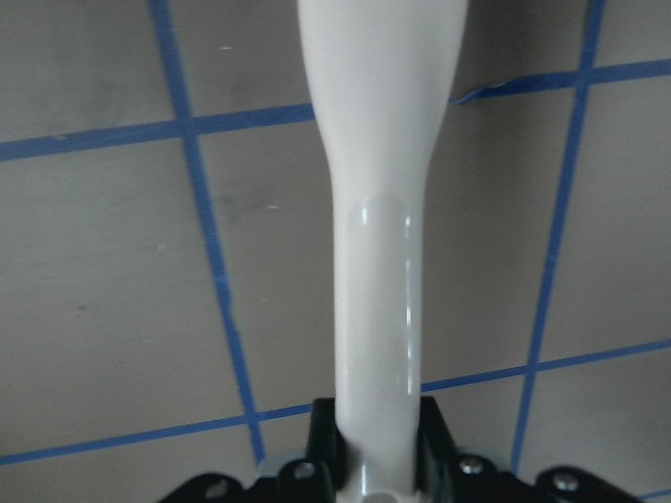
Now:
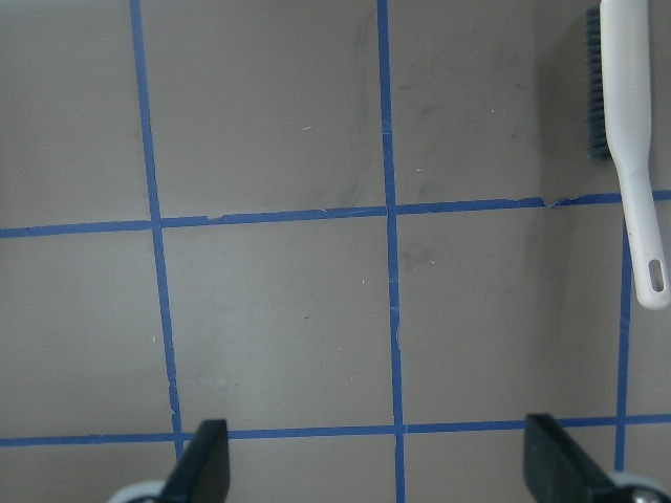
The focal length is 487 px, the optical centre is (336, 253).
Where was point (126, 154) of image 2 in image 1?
out of view
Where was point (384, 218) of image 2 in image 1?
[176, 142]
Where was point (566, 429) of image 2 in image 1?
[466, 386]
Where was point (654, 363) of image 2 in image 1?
[580, 303]
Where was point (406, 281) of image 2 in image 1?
[233, 239]
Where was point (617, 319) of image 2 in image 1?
[540, 257]
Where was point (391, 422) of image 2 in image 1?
[241, 413]
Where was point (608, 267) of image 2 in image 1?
[537, 191]
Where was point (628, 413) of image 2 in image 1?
[542, 359]
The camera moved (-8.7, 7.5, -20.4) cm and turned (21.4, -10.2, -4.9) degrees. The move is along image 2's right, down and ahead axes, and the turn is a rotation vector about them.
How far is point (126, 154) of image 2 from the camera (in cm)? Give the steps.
Match in image 1: out of view, so can't triangulate
Depth by eye ≈ 49.6 cm
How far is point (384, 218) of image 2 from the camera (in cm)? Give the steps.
Match in image 1: (176, 142)
Lens distortion: small
Corrected for the turn = (176, 142) rotated by (-21.4, 10.2, 4.9) degrees = (272, 318)
Disparity in x = 272 - 384 = -112 px
Pixels from centre = 272 - 336 = -64 px
Depth = (focal length · move right - pixels from centre · move ahead) / disparity = (487 · (-8.7) - (-64) · (-20.4)) / (-112) = (-4236.9 - 1305.6) / (-112) = -5542.5 / (-112) = 49.5 cm
